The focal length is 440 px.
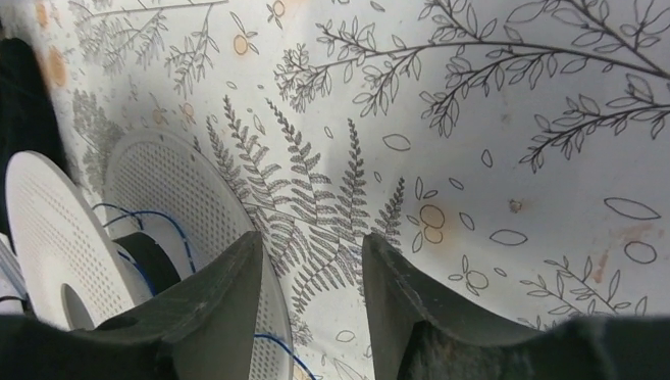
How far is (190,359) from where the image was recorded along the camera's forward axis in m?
0.06

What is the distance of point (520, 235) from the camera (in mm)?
130

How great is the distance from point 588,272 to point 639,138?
0.04 m

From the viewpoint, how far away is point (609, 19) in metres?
0.10

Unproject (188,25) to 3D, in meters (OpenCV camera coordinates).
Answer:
(-0.069, -0.078, 0.204)

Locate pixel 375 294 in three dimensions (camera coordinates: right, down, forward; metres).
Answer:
(0.010, 0.027, 0.115)

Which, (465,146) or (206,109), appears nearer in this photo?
(465,146)

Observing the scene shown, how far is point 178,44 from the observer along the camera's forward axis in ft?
0.70

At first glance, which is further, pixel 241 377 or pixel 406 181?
pixel 406 181

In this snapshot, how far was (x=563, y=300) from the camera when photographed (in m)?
0.13

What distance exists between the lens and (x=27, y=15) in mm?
336

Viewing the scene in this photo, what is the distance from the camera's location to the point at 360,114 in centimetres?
15.4

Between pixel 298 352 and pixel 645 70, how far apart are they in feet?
0.60

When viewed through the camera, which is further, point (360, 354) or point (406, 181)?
point (360, 354)

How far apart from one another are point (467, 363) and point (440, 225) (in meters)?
0.10

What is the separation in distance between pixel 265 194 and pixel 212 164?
0.130 feet

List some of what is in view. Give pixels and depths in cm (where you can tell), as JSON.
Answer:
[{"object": "blue strand", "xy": [285, 346]}, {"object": "worktop", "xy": [539, 141], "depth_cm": 11.9}]

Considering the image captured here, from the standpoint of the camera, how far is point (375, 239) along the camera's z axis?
136 millimetres
